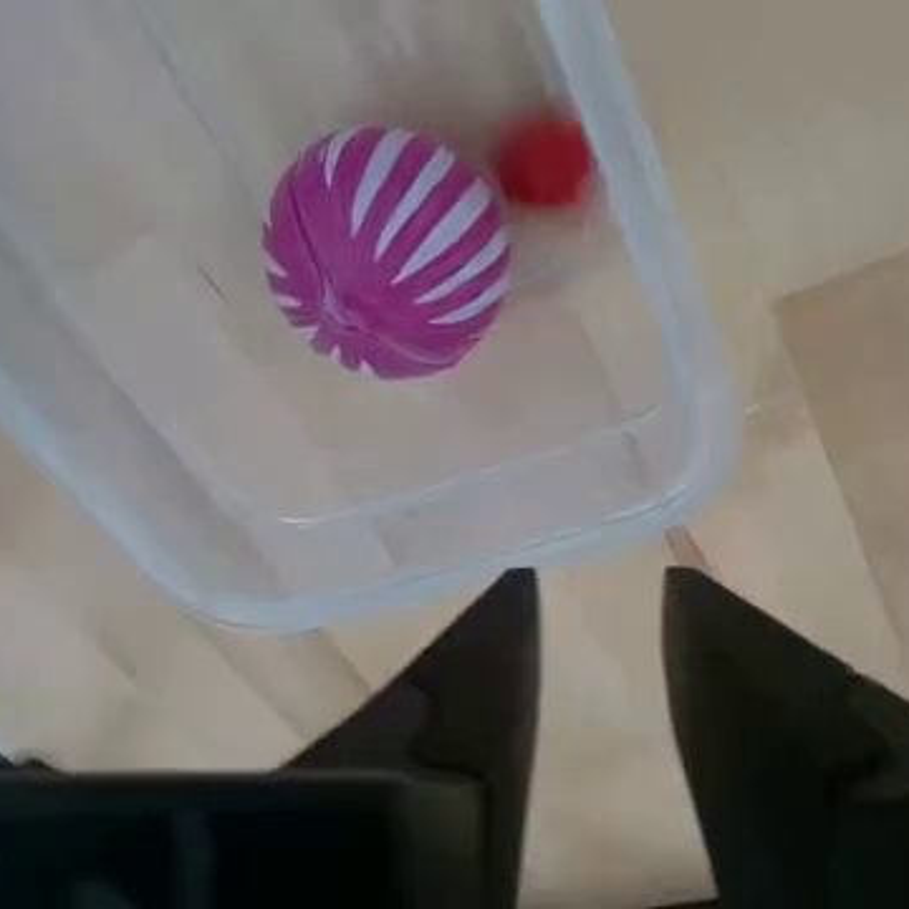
Q: If someone said the magenta striped ball is to the right of the red fruit near 544,155 in this photo, would they be right?
A: no
Q: Cutting the photo along a vertical line between the magenta striped ball and the red fruit near 544,155, which half, right or left, would the red fruit near 544,155 end up in?
A: right
